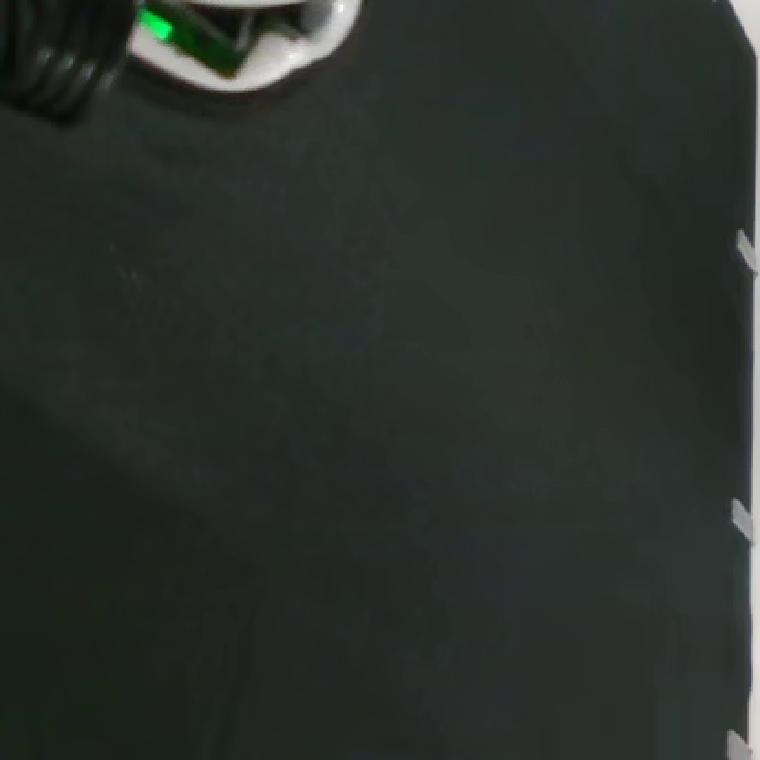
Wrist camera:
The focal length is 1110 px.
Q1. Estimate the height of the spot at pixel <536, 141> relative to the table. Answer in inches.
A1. ~0.0 inches

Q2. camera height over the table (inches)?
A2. ~11.3 inches

